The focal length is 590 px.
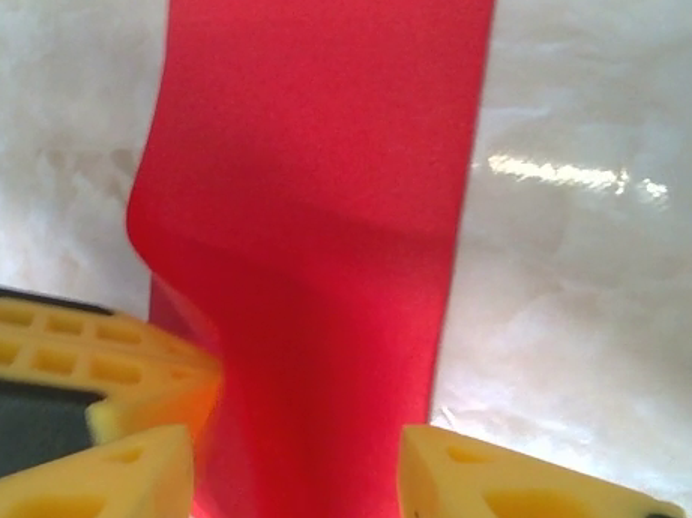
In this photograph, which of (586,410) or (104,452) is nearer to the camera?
(104,452)

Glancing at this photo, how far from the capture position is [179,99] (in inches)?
6.49

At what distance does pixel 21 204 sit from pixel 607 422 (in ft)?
0.66

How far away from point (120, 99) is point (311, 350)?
0.322 feet

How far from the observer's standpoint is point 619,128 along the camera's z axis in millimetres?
113

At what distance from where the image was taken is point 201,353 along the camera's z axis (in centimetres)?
14.4

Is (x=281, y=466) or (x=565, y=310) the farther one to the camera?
(x=281, y=466)

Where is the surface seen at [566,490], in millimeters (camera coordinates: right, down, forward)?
(26, 27, 73)

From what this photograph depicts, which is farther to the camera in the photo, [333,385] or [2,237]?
[2,237]

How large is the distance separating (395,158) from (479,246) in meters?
0.03

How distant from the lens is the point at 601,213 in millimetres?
117

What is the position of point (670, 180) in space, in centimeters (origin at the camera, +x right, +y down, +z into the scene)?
(5.8, -1.4, 11.0)

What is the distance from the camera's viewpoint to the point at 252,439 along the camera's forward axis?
0.17 metres

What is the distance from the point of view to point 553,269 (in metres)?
0.12

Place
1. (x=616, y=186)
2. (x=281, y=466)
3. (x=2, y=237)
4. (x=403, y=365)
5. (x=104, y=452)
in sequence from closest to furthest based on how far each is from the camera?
(x=104, y=452)
(x=616, y=186)
(x=403, y=365)
(x=281, y=466)
(x=2, y=237)

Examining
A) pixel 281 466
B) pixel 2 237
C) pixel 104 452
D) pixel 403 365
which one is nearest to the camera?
pixel 104 452

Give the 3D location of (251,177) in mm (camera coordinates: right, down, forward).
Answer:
(-25, -22, 156)

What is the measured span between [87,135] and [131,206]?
0.03m

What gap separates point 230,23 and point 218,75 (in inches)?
0.56

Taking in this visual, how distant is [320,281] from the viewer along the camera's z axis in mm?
150

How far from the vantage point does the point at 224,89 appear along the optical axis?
0.513ft

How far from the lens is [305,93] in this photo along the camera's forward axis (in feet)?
0.47
